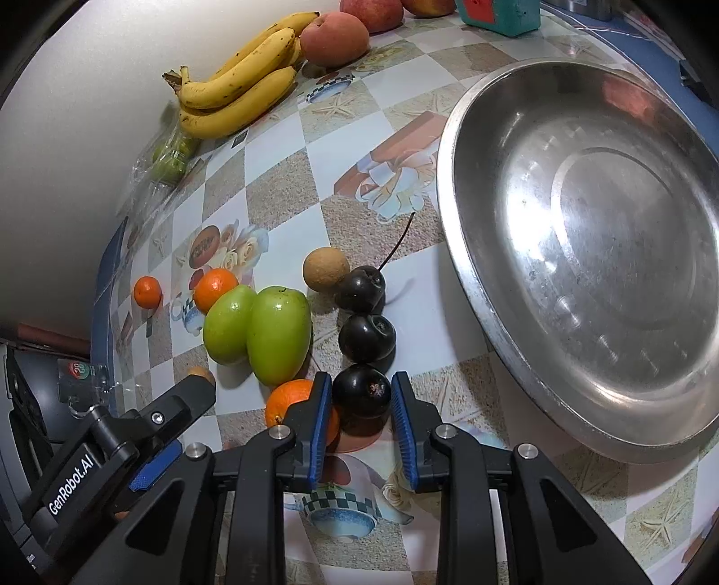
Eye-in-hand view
Find the small dark round fruit at pixel 368,338 in the image. Is the large steel bowl at pixel 578,190 to the right or left of it?
right
Toward the small dark round fruit at pixel 368,338 in the image: is the large steel bowl at pixel 578,190 moved up or down?
down
if the fingers only open to 5.8 cm, is the small dark round fruit at pixel 368,338 too wide for them?
no
